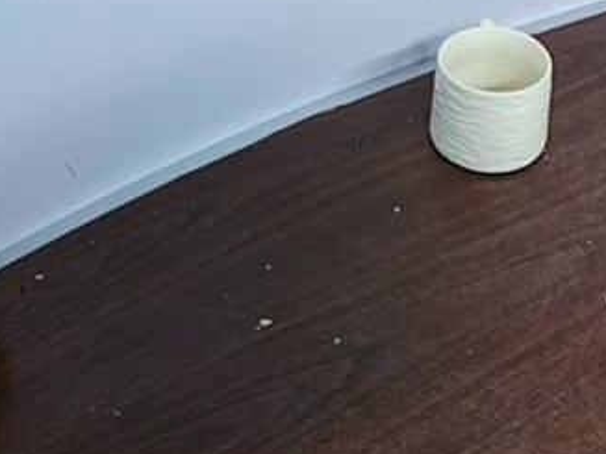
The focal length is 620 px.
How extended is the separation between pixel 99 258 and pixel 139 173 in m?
0.097

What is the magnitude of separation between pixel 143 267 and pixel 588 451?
1.185 ft

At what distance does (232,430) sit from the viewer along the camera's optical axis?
1.316ft

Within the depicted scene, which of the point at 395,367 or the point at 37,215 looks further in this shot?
the point at 37,215

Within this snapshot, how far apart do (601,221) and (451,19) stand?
26.5cm

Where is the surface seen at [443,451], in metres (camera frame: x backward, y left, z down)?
(-0.369, -0.088, 0.141)

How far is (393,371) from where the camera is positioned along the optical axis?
0.409 m

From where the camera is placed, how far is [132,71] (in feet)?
1.625

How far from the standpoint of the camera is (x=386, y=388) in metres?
0.403

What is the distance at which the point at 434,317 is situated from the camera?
0.429m

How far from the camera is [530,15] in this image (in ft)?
2.081

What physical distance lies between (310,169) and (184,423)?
0.780 feet

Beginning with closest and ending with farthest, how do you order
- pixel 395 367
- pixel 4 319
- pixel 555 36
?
pixel 395 367, pixel 4 319, pixel 555 36

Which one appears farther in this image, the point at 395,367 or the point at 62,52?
the point at 62,52

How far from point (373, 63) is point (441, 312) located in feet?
0.914

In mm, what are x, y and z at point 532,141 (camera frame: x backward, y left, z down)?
(-478, -184, -71)

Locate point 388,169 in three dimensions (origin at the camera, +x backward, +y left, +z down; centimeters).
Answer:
(-52.0, -7.1, -4.9)

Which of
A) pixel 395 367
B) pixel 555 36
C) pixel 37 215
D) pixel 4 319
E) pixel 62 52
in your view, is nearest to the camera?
pixel 395 367

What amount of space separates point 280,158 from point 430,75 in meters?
0.172

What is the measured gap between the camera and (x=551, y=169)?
495 mm

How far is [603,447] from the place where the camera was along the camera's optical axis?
35.0cm

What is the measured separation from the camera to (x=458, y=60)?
48.9 cm

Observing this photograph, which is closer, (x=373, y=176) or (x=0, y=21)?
(x=0, y=21)
